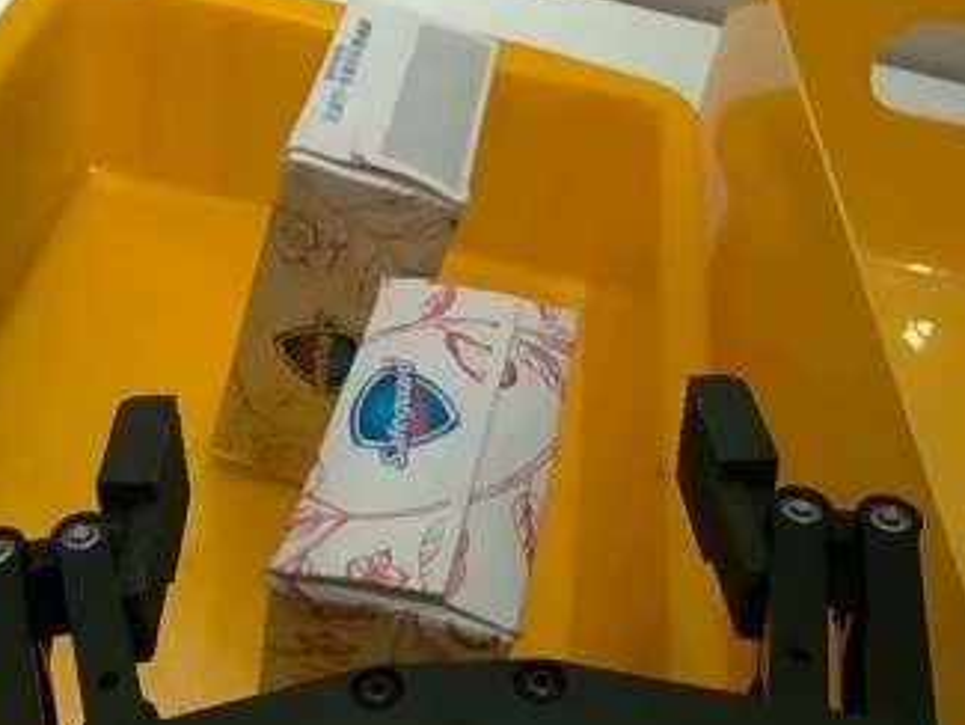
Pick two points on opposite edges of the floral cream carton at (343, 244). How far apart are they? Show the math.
Physical size ≈ 3.2 cm
Endpoints: (272, 220), (432, 274)
Size in the image = √((432 - 272)² + (274 - 220)²) = 169 px
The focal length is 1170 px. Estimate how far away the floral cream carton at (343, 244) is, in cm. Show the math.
Distance = focal length · physical size / size in the image = 1170 · 3.2 / 169 = 22.2 cm
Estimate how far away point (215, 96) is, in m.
0.32
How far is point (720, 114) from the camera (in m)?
0.30
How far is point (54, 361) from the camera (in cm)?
28.7
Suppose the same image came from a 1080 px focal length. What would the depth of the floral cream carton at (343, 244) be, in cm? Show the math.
Distance = focal length · physical size / size in the image = 1080 · 3.2 / 169 = 20.4 cm
